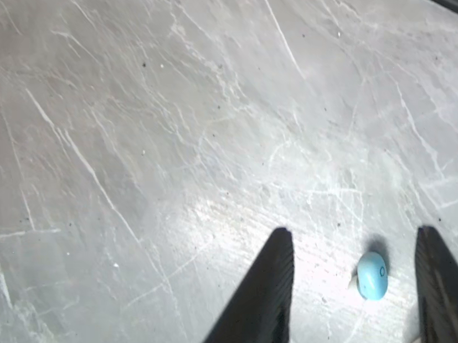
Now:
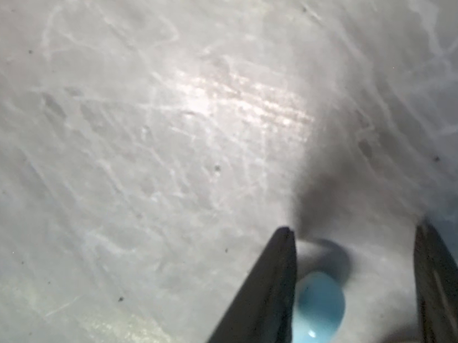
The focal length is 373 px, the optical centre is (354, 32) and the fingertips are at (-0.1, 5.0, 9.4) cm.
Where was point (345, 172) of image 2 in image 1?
[399, 227]
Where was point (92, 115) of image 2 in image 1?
[283, 195]
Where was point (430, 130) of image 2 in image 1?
[436, 205]
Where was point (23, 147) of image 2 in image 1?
[243, 212]
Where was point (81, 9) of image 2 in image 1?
[291, 145]
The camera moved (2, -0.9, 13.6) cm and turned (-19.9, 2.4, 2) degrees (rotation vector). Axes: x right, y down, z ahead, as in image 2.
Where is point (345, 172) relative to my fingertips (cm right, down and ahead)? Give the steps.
In image 1: (399, 227)
Lens distortion: small, but non-square pixels can throw off triangulation
Estimated depth: about 9.3 cm
Right of the camera: about -0.2 cm
Down from the camera: about 3.3 cm
Offset = (right, down, depth) - fingertips = (-0.2, 3.3, 9.3) - (-0.1, 5.0, 9.4) = (-0.1, -1.7, -0.1) cm
Between the fingers? maybe
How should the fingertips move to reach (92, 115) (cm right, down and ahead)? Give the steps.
In image 1: (283, 195)
Lens distortion: small
Without the rotation = (283, 195) rotated by (19.9, -2.4, -2) degrees = (276, 59)
Shift in x = 276 - 92 = 184 px
Pixels from centre = 276 - 354 = -78 px
Depth = (focal length * move right - pixels from centre * move ahead) / shift = (373 * 2 - (-78) * 13.6) / 184 = (746 - (-1060.8)) / 184 = 1806.8 / 184 = 9.8 cm
Right of the camera: about -6.9 cm
Down from the camera: about 2.0 cm
Offset = (right, down, depth) - fingertips = (-6.9, 2.0, 9.8) - (-0.1, 5.0, 9.4) = (-6.8, -3.0, 0.4) cm
Between the fingers? no
